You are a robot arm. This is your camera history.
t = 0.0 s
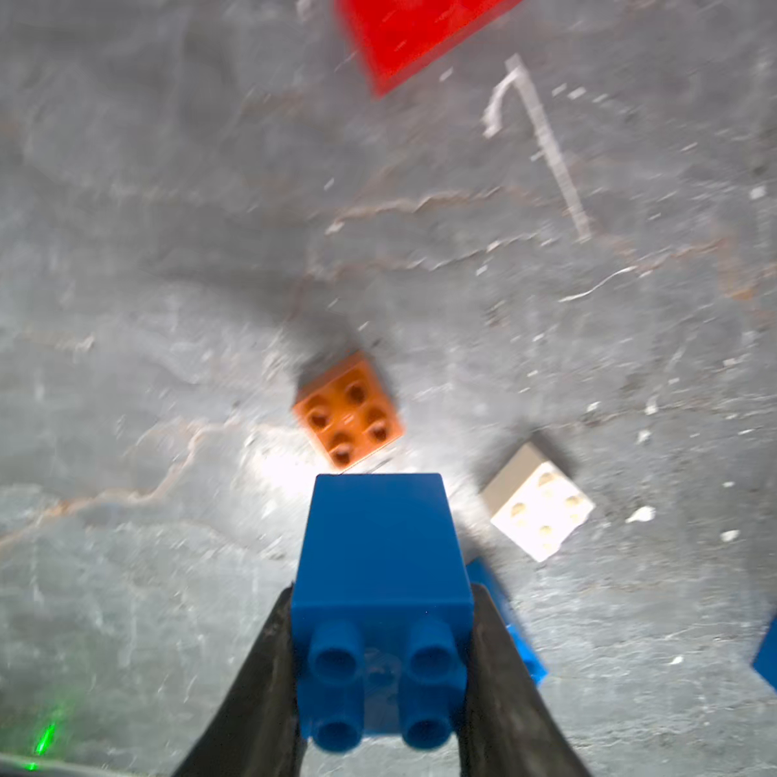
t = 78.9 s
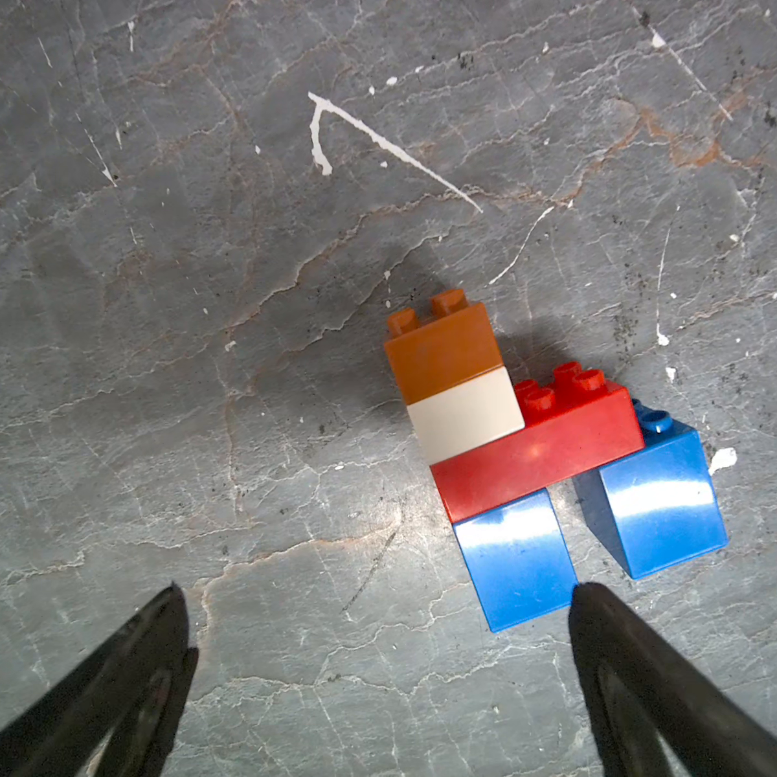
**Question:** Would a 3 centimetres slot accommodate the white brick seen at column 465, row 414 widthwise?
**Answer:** yes

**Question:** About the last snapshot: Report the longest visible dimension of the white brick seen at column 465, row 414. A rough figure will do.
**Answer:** In real life, the white brick seen at column 465, row 414 is about 3 centimetres long.

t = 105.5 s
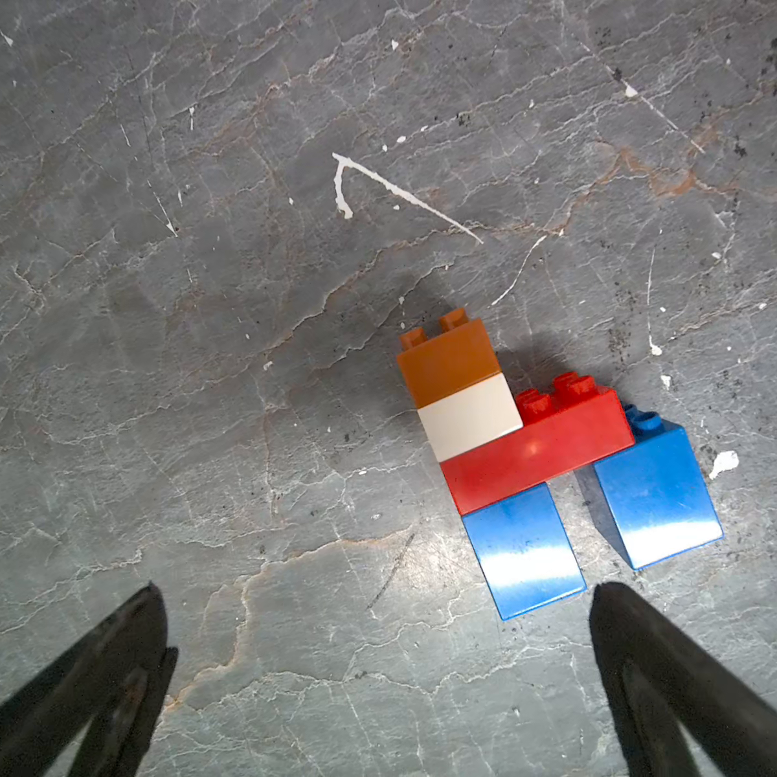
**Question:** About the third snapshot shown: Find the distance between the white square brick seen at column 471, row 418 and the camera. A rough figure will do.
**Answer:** The white square brick seen at column 471, row 418 sits 15 centimetres from the camera.

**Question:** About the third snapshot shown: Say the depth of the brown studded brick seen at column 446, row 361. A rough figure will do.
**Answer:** Relative to the camera, the brown studded brick seen at column 446, row 361 sits at a depth of 15 centimetres.

